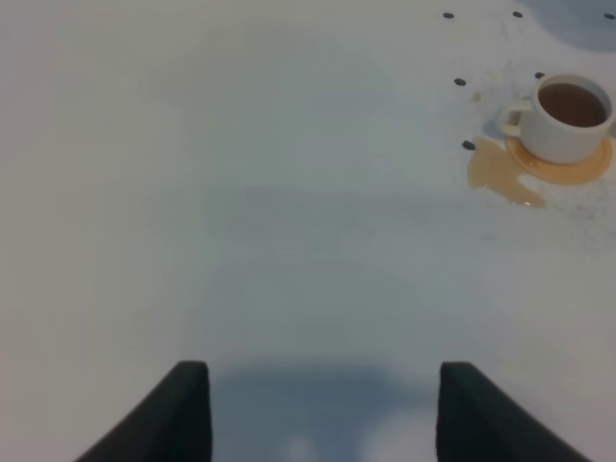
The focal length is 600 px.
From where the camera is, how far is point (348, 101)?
0.43 metres

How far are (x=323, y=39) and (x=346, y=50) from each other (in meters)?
0.02

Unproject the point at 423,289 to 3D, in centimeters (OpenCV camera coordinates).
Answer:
(6.5, 3.3, 33.7)

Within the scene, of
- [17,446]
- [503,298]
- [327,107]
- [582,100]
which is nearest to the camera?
[17,446]

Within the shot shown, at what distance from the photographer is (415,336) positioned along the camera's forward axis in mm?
320

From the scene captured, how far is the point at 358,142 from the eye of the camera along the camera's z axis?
0.40 metres

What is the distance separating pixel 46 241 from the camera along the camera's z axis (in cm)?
35.6

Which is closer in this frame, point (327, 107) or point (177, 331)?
point (177, 331)

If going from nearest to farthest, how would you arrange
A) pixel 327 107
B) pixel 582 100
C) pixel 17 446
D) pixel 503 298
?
pixel 17 446 → pixel 503 298 → pixel 582 100 → pixel 327 107

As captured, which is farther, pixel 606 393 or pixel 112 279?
pixel 112 279

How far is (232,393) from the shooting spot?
0.992 feet

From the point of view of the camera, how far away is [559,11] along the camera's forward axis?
48.8 cm

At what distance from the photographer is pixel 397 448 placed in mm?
287

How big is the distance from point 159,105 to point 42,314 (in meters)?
0.17

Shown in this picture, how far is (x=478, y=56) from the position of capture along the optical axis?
45.5 centimetres

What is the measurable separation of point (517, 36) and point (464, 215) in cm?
18.7

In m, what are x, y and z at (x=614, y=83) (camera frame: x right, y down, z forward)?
(0.222, -0.107, 0.439)

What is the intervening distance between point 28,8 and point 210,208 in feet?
0.87

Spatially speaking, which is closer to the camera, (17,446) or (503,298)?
(17,446)

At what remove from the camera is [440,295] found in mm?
335

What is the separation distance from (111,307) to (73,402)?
5.3cm

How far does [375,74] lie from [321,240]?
15.5cm

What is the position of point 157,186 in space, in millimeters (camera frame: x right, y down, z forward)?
(-95, -28, 381)
